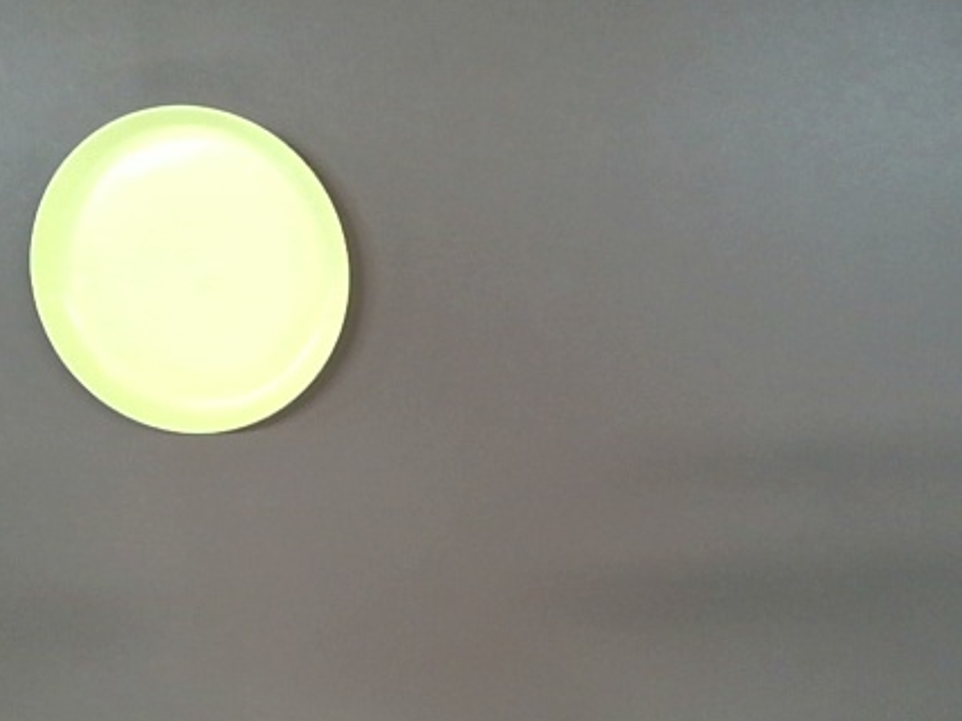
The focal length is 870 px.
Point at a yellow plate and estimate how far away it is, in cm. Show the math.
Pixel: (189, 245)
Endpoints: (188, 106), (188, 432)
Span in the image = 432 - 106 = 326 px
Actual span ≈ 18.7 cm
Distance = focal length × actual span / span in the image = 870 × 18.7 / 326 = 49.9 cm
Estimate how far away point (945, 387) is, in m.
0.524
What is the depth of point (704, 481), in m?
0.543
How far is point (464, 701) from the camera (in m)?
0.586
